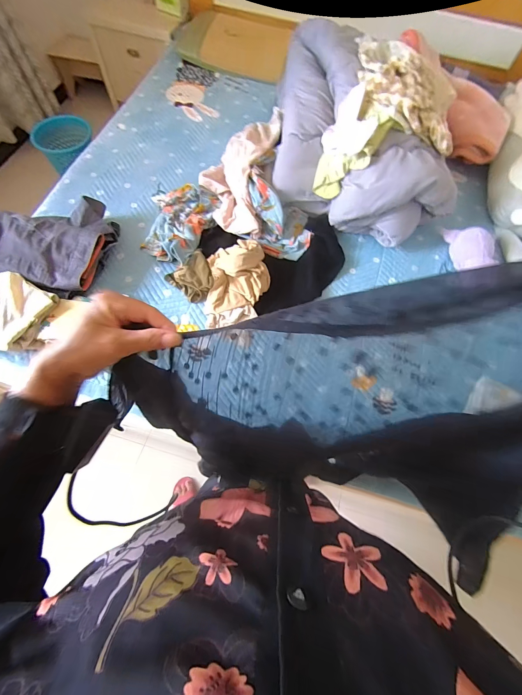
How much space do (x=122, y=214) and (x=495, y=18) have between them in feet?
6.434

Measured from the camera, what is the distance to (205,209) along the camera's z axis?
111.6 centimetres

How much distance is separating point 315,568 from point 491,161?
1.661 meters

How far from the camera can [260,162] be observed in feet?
3.477

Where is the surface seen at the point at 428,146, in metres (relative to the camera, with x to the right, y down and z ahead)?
(0.546, -0.654, 0.988)

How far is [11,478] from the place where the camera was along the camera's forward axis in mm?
261

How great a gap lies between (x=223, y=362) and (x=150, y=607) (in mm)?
751

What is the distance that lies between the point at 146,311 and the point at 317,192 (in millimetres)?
907

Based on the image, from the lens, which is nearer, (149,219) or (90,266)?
(90,266)

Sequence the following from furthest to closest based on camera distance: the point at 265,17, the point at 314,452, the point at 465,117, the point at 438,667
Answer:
1. the point at 265,17
2. the point at 465,117
3. the point at 314,452
4. the point at 438,667

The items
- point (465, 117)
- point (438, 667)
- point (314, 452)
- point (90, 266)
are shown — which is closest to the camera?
point (438, 667)

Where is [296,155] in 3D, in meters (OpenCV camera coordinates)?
(0.117, -0.638, 1.010)

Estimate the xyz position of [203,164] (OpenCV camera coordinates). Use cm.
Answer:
(-24.3, -77.4, 128.2)

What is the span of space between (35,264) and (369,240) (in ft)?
3.645

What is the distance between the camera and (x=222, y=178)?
3.768 ft

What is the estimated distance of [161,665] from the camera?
0.467 ft

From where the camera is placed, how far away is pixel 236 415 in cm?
82.3

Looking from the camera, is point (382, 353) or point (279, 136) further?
point (279, 136)

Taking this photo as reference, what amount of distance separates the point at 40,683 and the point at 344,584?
0.166 metres

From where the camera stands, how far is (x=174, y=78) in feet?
4.764

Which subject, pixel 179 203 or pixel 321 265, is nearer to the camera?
pixel 321 265

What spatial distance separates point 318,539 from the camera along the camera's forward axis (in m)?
0.221

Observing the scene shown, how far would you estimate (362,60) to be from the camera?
978 mm
